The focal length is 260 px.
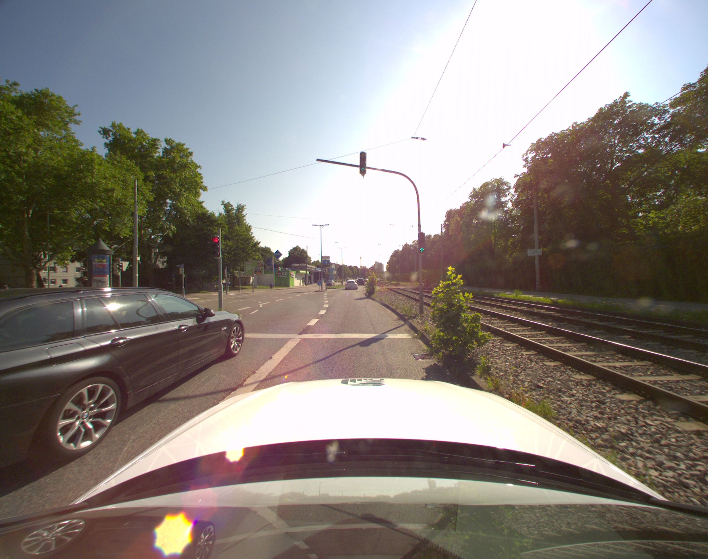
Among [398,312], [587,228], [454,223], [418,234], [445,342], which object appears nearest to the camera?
[445,342]

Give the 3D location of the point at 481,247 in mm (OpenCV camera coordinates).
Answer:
(16943, -4173, 36725)

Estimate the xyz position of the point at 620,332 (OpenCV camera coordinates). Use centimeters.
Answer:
(670, 137, 679)

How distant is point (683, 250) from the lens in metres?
11.5

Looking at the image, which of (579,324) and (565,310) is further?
(565,310)

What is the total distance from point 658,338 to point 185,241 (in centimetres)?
5171

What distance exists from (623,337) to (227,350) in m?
9.06

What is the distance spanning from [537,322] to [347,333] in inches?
246

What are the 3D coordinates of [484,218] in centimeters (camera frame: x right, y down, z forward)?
(1770, -830, 3737)

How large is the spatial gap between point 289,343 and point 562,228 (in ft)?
77.0

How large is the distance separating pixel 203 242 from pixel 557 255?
48.6 m

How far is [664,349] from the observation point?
5.26 metres

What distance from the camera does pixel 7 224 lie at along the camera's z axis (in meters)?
22.1

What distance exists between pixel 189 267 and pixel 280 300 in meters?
33.3

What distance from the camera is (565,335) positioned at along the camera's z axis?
258 inches

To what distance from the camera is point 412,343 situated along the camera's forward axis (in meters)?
6.44

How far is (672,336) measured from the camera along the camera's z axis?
6.58 m

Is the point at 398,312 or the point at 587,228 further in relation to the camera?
the point at 587,228

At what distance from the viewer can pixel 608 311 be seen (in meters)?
9.70

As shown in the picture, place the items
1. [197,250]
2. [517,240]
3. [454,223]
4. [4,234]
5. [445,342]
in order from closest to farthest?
[445,342] → [4,234] → [517,240] → [454,223] → [197,250]

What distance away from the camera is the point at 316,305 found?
15.5m

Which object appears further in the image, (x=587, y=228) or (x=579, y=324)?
(x=587, y=228)

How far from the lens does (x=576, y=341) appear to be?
243 inches
